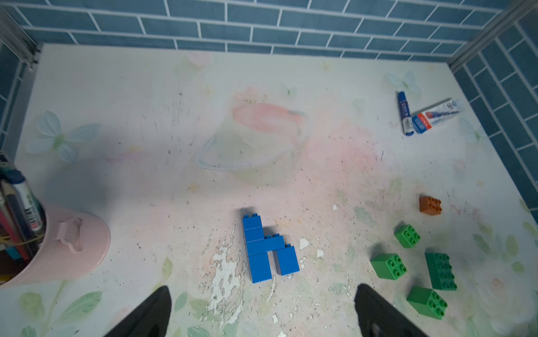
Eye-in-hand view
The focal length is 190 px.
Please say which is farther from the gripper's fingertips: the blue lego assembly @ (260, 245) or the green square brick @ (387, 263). green square brick
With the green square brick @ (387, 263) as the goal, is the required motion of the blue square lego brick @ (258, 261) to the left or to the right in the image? right
